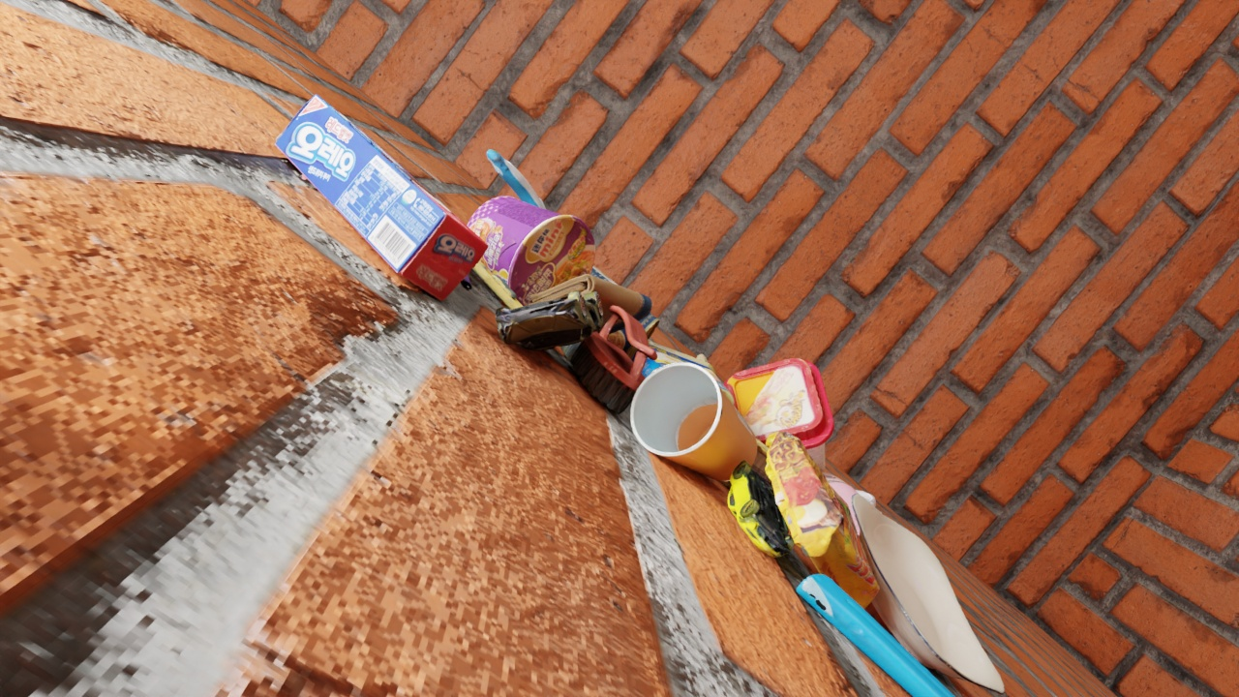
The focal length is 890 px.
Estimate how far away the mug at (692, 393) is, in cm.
75.0
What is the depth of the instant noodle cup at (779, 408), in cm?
102.5
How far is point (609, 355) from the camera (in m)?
0.758
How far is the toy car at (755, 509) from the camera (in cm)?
69.8
